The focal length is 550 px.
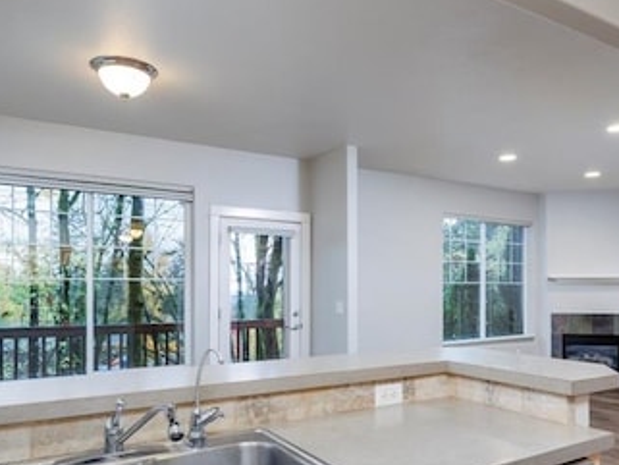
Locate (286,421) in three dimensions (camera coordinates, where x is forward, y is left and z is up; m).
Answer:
(1.63, 0.07, -0.58)

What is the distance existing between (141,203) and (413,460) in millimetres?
4216

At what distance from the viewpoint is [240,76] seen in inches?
138

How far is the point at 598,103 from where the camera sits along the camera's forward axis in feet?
12.2

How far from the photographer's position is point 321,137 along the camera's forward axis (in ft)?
16.1

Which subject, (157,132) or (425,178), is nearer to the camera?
(157,132)

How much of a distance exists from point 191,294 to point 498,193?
4.18 m

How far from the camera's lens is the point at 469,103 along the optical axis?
12.6ft

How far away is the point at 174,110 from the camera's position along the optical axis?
4250mm

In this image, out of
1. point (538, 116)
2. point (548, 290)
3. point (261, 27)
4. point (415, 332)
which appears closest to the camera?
point (261, 27)

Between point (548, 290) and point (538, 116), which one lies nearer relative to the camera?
point (538, 116)

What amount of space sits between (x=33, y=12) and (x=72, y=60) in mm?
541

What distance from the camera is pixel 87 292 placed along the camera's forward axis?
15.5 ft

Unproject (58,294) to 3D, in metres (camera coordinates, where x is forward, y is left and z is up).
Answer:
(4.62, 2.00, -0.53)

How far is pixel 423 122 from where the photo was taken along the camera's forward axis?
4312 millimetres

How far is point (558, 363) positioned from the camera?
5.77 feet

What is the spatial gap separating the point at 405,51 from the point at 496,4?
62 centimetres

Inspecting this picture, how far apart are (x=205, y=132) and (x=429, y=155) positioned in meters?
2.09

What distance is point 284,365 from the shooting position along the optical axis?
185cm

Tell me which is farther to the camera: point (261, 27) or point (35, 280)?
point (35, 280)

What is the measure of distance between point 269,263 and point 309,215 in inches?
25.4

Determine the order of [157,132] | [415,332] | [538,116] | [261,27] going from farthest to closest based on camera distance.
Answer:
[415,332]
[157,132]
[538,116]
[261,27]

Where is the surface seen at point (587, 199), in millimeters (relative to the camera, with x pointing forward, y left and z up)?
(7085, -3724, 424)
